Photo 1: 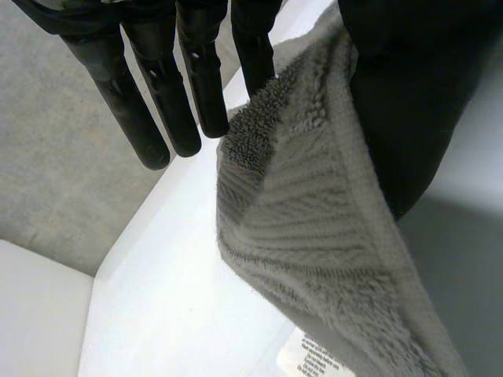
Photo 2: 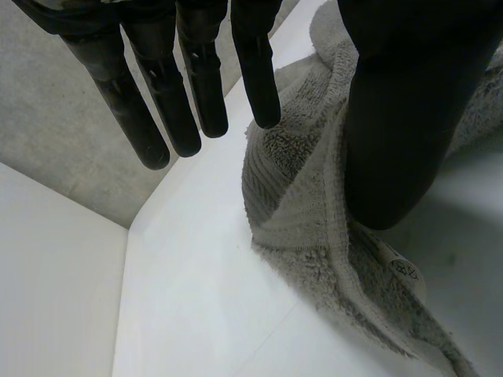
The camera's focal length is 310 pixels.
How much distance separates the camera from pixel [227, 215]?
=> Approx. 0.333 m
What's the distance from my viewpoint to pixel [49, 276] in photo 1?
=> Approx. 0.554 m
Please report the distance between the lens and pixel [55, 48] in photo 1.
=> Approx. 0.539 m
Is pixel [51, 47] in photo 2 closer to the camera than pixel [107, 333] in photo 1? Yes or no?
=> No
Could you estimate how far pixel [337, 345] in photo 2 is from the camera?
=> Approx. 0.149 m
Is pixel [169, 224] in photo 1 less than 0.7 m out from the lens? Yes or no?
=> Yes
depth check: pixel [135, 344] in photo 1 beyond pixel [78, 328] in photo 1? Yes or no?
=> No
